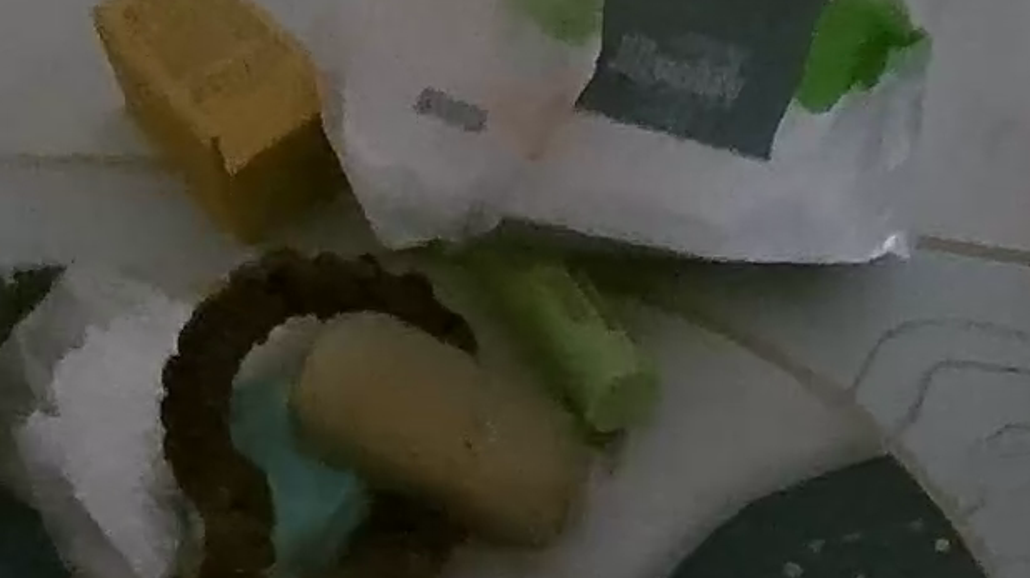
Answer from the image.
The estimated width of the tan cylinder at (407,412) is 2.5cm.
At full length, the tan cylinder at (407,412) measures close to 4.9cm.
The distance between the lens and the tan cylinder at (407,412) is 19.4cm.
